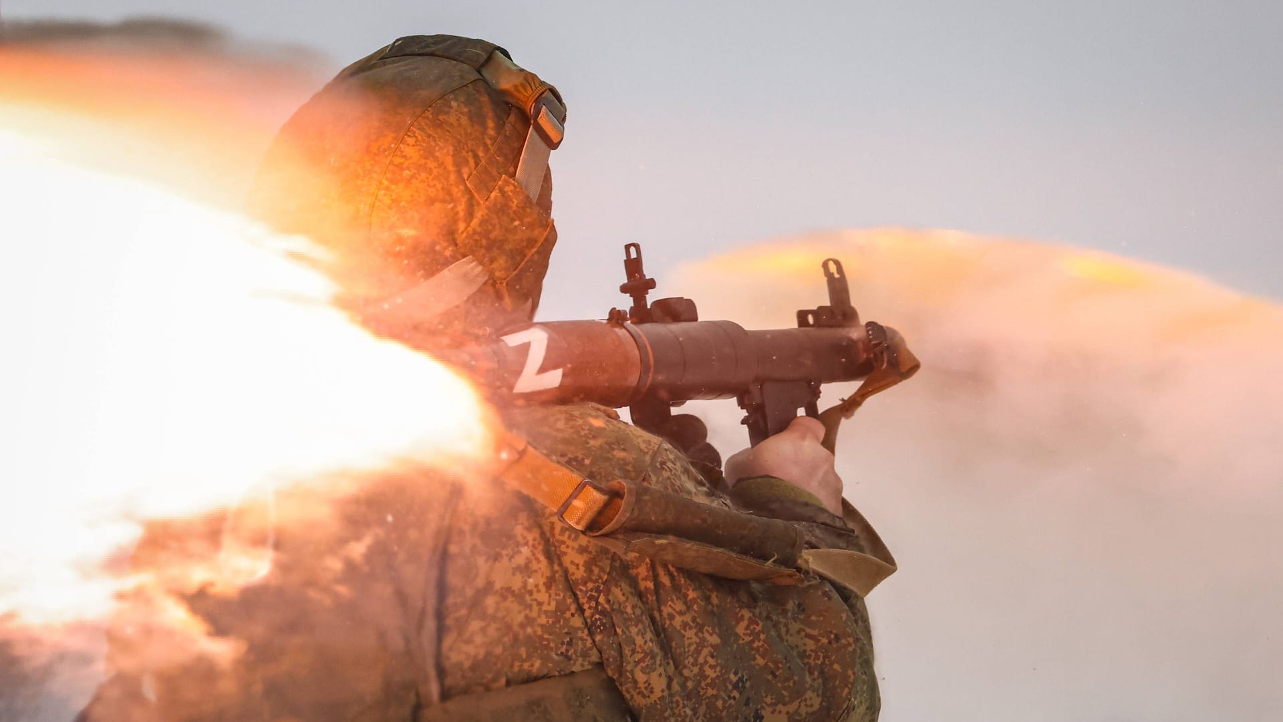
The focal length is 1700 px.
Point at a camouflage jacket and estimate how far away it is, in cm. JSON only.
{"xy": [493, 604], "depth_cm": 138.8}
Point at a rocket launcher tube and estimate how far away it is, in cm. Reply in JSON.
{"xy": [656, 360], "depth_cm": 172.7}
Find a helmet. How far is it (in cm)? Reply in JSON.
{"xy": [422, 186], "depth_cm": 146.9}
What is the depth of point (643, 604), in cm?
144.9
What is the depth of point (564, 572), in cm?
142.9
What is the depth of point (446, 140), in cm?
148.0
